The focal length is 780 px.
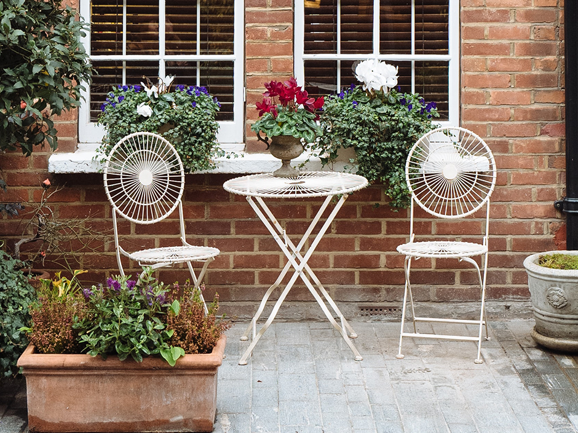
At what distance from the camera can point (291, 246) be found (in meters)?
4.26

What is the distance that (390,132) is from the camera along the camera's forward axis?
14.9 ft

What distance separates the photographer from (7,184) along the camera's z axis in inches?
185

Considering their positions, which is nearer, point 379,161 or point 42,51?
point 42,51

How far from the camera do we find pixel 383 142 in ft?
14.8

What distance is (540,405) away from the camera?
3.58 m

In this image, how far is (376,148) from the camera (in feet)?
14.8

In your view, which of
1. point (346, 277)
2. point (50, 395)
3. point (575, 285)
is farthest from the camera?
point (346, 277)

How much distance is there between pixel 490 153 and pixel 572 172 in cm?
60

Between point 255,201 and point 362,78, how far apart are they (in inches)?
38.1

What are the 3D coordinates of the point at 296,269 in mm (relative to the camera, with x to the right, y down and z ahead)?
(37, 280, 4142)

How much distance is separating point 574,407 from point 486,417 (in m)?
0.44

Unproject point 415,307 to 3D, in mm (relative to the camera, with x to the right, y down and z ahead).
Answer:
(781, 563, 4875)

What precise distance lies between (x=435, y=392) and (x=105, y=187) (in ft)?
6.78

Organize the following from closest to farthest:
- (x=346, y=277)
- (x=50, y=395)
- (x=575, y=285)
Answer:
1. (x=50, y=395)
2. (x=575, y=285)
3. (x=346, y=277)

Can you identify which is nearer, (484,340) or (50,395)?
(50,395)

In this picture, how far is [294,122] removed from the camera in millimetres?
4032

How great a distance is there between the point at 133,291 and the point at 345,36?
238 cm

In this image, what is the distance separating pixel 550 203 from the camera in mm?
4861

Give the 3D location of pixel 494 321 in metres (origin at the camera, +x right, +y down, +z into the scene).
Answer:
(1.27, 0.65, 4.89)

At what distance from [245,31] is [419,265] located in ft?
5.89

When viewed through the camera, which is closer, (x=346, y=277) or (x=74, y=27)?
(x=74, y=27)

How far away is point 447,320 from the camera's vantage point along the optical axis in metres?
4.34
